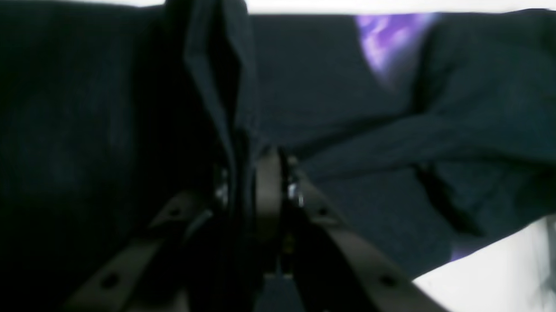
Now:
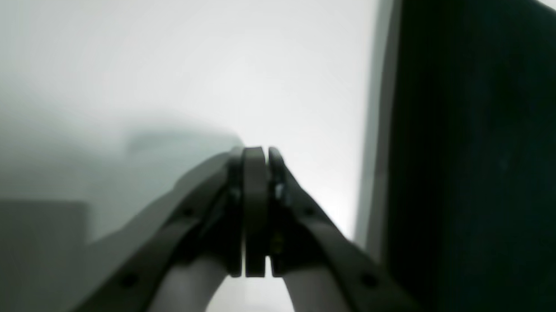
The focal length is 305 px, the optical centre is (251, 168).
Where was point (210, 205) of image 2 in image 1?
on the gripper
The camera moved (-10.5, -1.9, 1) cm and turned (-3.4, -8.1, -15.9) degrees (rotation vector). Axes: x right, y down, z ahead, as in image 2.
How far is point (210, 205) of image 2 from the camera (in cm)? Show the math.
Match in image 1: it moves with the camera, so can't triangulate
Depth by eye ≈ 8.4 cm
